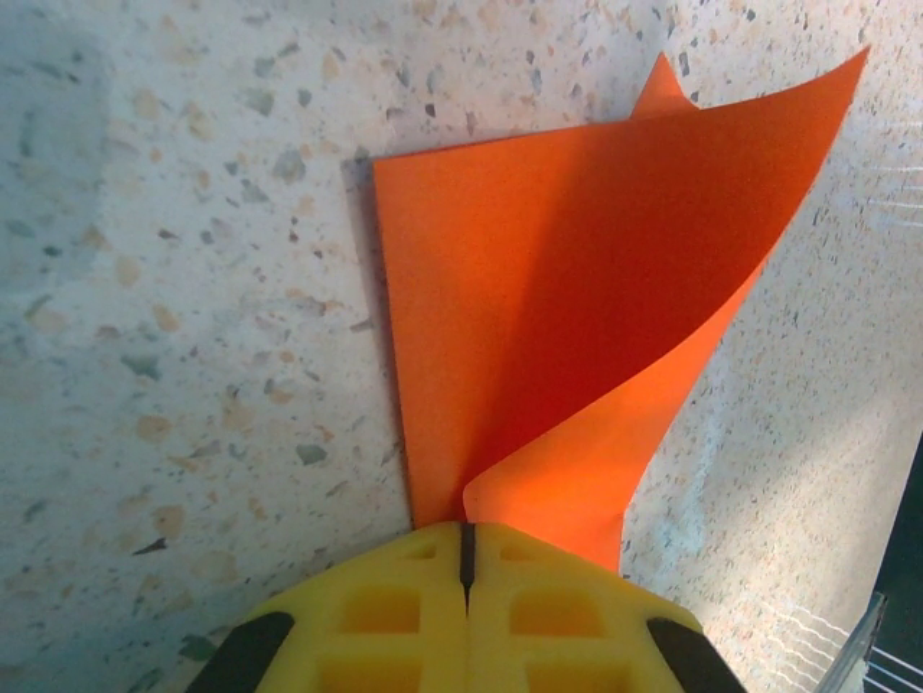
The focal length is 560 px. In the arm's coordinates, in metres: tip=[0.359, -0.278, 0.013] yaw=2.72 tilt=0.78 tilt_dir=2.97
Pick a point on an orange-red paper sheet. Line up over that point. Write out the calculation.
Orange-red paper sheet: at (571, 267)
Where the gripper would land: (455, 543)
Error right in the image: about 0.020 m
Error up in the image: about 0.045 m
Image right, in the arm's axes = (cos(yaw), sin(yaw)) = (cos(2.72), sin(2.72)) = (-0.912, 0.409)
Image up, in the arm's axes = (-sin(yaw), cos(yaw)) = (-0.409, -0.912)
Move = error right * image right + error up * image up = 0.020 * (-0.912, 0.409) + 0.045 * (-0.409, -0.912) = (-0.037, -0.033) m
Target = tip + move = (0.359, -0.278) + (-0.037, -0.033) = (0.322, -0.311) m
Distance to move = sqrt((-0.037)^2 + (-0.033)^2) = 0.050 m
Lined up before moving (within 0.02 m)? 0.050 >= 0.02, so no
